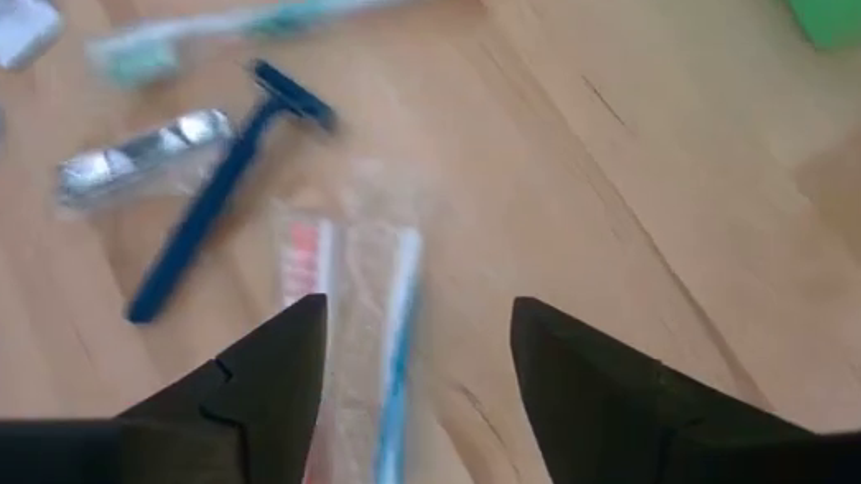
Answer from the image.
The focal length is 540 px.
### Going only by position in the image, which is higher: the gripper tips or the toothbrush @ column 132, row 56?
the toothbrush @ column 132, row 56

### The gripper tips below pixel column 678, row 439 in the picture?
no

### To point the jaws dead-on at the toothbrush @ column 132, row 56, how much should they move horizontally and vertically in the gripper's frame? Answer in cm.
left 11.4 cm, then up 4.2 cm

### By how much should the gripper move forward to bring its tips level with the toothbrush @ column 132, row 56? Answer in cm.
13.8 cm

